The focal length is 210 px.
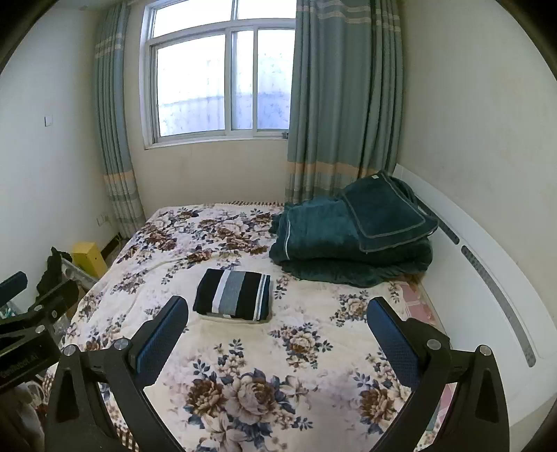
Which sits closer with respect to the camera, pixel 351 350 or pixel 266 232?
pixel 351 350

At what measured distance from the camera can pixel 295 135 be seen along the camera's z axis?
1.397 metres

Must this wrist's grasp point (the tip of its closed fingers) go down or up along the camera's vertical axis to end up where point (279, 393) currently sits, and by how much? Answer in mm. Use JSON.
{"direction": "down", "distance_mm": 504}

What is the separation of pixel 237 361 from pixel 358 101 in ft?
5.335

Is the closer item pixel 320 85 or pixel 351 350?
pixel 351 350

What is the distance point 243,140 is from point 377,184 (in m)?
1.028

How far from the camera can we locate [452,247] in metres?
0.752

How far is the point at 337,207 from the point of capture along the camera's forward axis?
1.082 m

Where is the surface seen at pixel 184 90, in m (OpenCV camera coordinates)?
(-0.823, -1.220, 1.365)

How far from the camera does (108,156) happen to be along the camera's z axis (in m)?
1.310

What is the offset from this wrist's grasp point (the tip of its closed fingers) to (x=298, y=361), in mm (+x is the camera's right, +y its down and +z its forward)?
(66, 431, 543)

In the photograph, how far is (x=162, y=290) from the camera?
89.4cm

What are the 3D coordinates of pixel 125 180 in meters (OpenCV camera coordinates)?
(-1.420, -0.481, 1.507)

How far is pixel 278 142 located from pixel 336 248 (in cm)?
101.7

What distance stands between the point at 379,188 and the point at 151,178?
1.835 meters

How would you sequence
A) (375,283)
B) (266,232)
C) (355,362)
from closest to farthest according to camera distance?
(355,362) < (375,283) < (266,232)

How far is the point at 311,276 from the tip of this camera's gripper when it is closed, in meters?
0.863

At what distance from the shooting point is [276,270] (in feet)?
3.451

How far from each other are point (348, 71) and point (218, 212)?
138.1 centimetres

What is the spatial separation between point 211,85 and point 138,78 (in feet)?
2.232

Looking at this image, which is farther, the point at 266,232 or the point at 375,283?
the point at 266,232

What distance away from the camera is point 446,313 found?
2.249 feet

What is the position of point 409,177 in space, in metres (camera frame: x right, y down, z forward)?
(0.872, -0.377, 1.204)

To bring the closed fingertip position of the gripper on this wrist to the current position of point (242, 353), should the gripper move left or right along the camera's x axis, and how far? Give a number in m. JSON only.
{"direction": "left", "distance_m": 0.141}

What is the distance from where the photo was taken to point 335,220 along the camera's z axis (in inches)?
39.78

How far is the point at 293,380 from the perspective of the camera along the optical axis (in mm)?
605

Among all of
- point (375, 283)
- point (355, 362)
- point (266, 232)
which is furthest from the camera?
point (266, 232)
